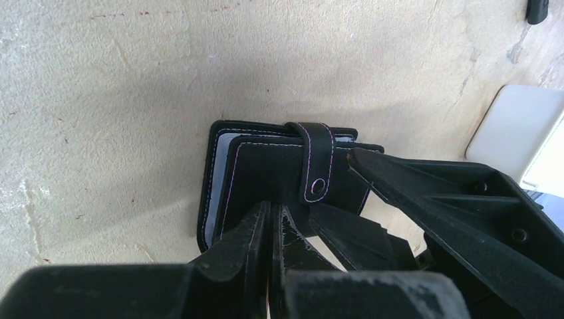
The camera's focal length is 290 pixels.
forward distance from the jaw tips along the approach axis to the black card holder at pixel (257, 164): 0.9 cm.
